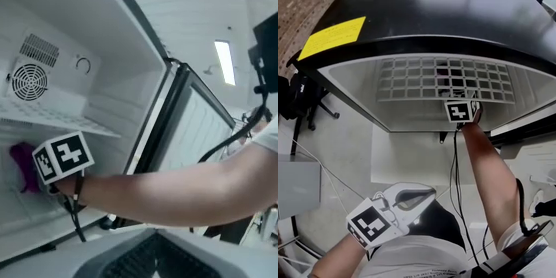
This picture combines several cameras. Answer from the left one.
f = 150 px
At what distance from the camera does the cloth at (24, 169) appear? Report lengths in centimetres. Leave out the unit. 30.3
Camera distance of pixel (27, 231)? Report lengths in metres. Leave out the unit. 0.202
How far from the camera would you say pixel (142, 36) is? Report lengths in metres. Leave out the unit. 0.226
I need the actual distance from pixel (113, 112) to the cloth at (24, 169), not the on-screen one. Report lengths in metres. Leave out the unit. 0.248
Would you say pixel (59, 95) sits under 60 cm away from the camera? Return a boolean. true
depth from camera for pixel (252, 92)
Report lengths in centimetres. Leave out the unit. 273.1
